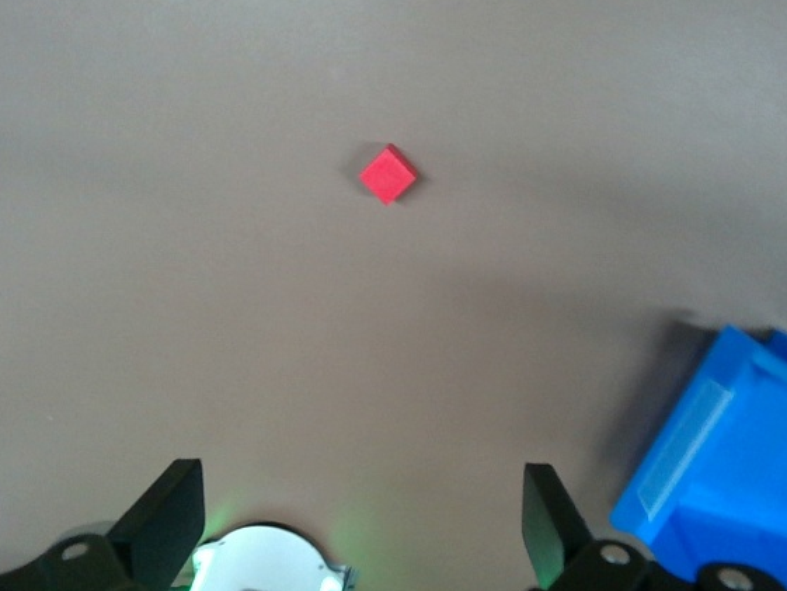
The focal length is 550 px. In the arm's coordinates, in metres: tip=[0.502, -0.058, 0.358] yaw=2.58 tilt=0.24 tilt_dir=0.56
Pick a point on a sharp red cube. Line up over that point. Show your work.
Sharp red cube: pixel (389, 173)
Spot straight below the gripper: (427, 244)
Gap right in the image ≈ -0.030 m
Gap up in the image ≈ 0.065 m
Image right, in the arm's axes = (cos(yaw), sin(yaw)) = (cos(2.58), sin(2.58)) = (-0.846, 0.533)
Image up, in the arm's axes = (-sin(yaw), cos(yaw)) = (-0.533, -0.846)
Move = gap right × image right + gap up × image up = -0.030 × (-0.846, 0.533) + 0.065 × (-0.533, -0.846) = (-0.009, -0.071) m
New position = tip + move = (0.502, -0.058) + (-0.009, -0.071) = (0.493, -0.129) m
Length of the move = √((-0.009)² + (-0.071)²) = 0.072 m
Lined up before the move (within 0.02 m)? 0.072 ≥ 0.02, so no
